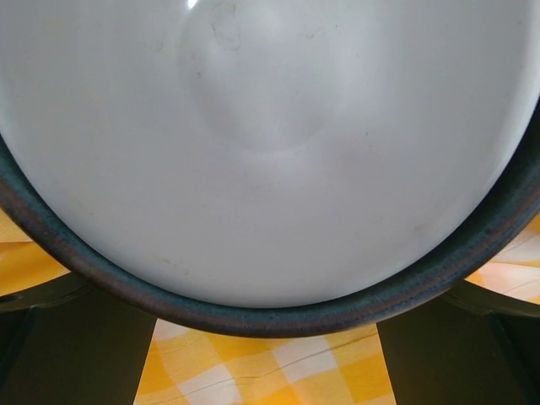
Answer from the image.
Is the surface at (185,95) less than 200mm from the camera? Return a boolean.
true
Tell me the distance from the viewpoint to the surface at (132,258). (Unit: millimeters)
76mm
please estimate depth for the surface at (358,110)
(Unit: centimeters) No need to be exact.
8cm
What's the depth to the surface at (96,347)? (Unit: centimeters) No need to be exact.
9cm
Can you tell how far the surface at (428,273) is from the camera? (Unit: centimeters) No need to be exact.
7cm
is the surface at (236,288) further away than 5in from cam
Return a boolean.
false
